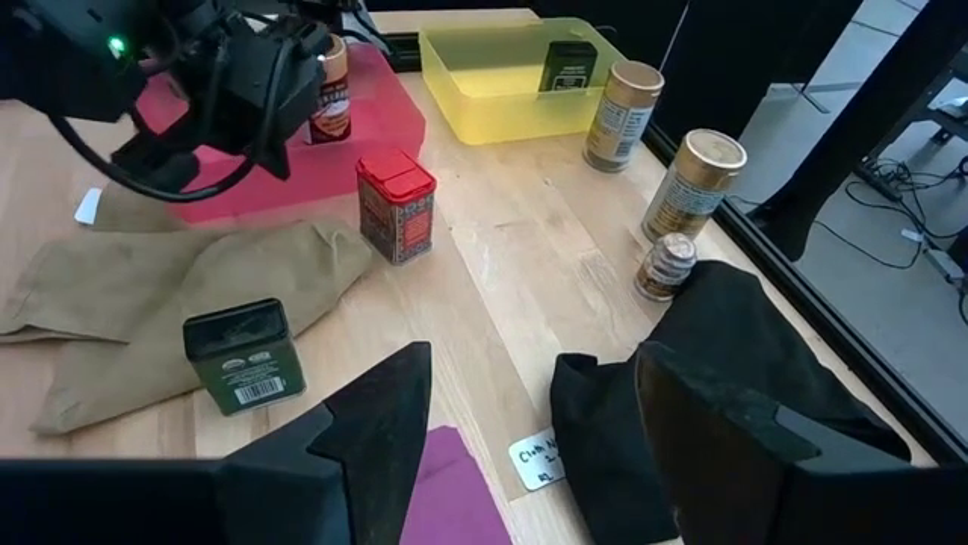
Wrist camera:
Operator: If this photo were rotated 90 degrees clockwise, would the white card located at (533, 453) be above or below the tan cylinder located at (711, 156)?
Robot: above
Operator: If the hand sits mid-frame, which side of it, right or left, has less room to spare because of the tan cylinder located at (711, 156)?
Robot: right
